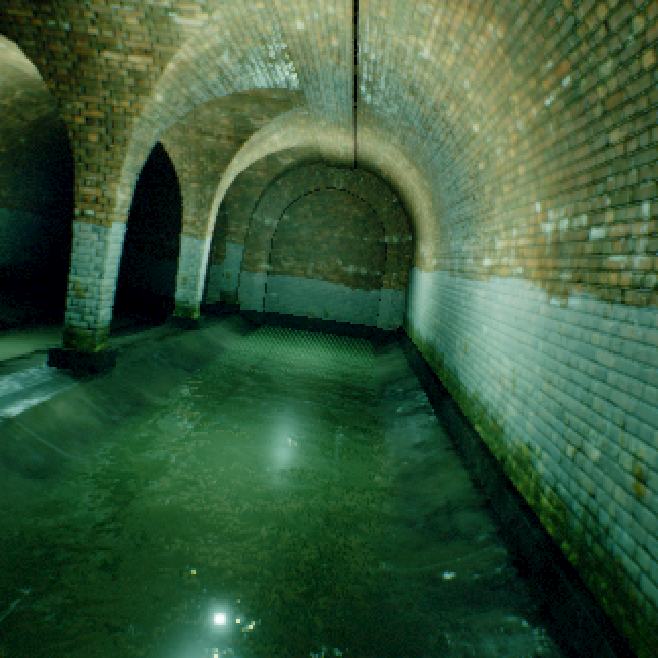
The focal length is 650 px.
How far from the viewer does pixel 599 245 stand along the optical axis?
393 cm

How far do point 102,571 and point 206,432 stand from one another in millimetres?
3504

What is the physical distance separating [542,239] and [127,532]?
3.98 m

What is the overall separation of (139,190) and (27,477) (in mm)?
14045

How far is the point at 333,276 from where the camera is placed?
18195 mm

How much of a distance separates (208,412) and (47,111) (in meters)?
8.99

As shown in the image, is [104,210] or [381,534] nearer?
[381,534]

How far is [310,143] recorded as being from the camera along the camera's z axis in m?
14.5

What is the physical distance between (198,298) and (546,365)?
31.7 ft

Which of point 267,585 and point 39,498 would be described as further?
point 39,498

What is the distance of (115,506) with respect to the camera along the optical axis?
5.32 meters

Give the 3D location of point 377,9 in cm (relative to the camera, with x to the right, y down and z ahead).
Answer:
(49, -318, 625)

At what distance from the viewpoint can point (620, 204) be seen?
11.9ft

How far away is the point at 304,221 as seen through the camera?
59.3 feet

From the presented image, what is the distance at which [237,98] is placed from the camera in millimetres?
11124

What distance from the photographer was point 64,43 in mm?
7212

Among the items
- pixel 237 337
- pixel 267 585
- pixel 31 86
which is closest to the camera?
pixel 267 585

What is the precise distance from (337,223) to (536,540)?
47.6 ft

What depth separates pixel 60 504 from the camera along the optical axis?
16.9ft

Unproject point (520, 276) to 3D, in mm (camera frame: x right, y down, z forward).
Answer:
(1732, -491, 5800)

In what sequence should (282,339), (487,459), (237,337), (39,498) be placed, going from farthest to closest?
(282,339) > (237,337) > (487,459) > (39,498)

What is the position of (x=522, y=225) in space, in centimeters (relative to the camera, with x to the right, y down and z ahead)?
(176, -96, 582)

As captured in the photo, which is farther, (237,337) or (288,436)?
(237,337)
